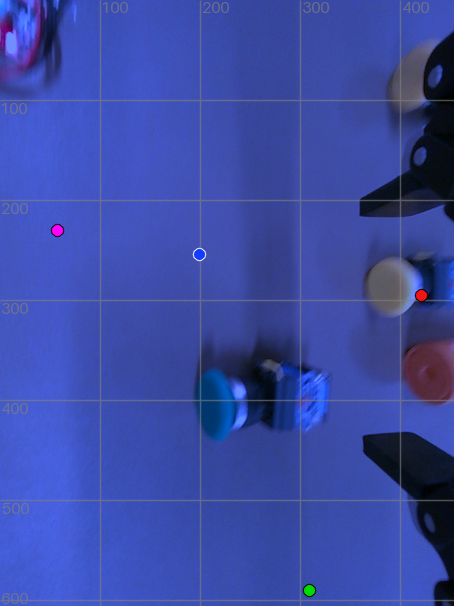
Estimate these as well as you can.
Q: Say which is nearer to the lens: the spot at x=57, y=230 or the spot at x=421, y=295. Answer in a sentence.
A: It looks like the spot at x=57, y=230 is nearer.
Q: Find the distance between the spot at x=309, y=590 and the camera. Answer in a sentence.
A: The spot at x=309, y=590 sits about 274 mm away.
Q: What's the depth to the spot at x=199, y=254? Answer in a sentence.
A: I'd estimate 212 mm.
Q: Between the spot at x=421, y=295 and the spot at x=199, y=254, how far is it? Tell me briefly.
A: roughly 159 mm
